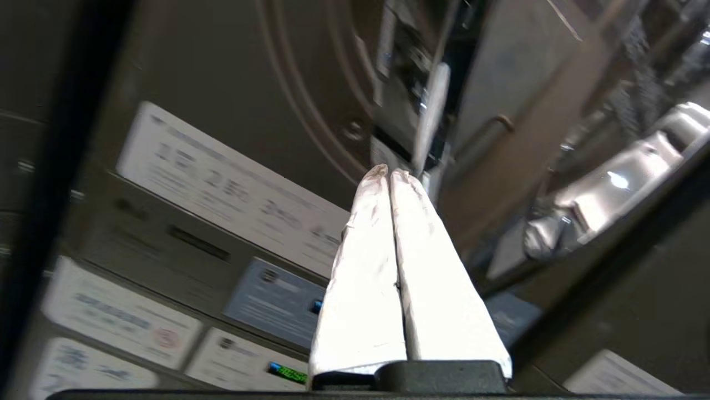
Prompt: the depth at the spot at pixel (188, 23) (millimeters)? No need to be exact.
Response: 345

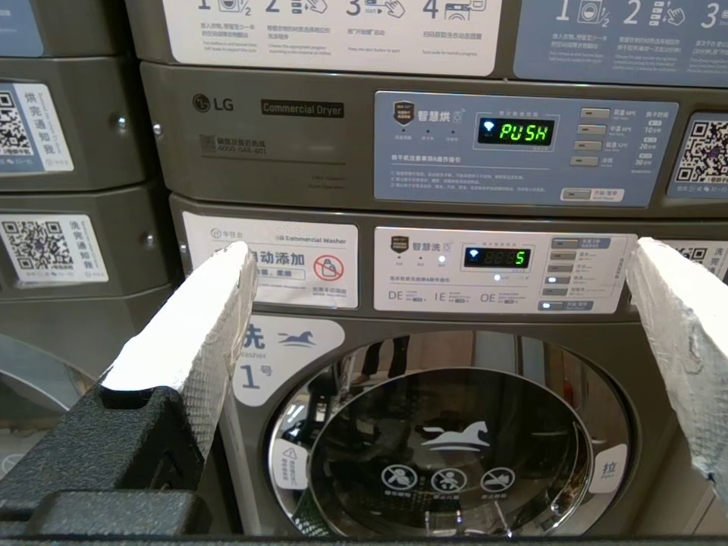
Prompt: the depth at the spot at pixel (421, 125) (millimeters)? No need to be exact.
Response: 450

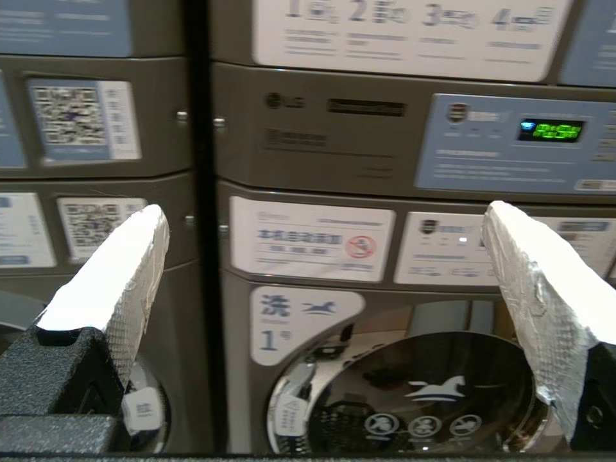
Prompt: the depth at the spot at pixel (7, 255) (millimeters)? No need to be exact.
Response: 495

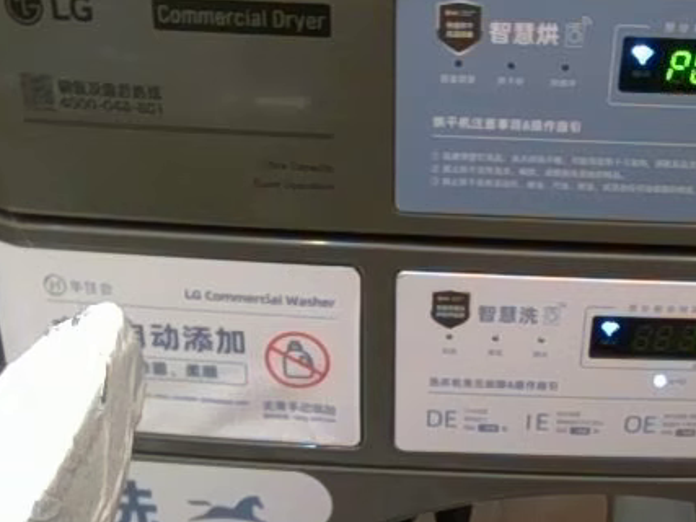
Prompt: the depth at the spot at pixel (695, 152) (millimeters)? No need to be exact.
Response: 468

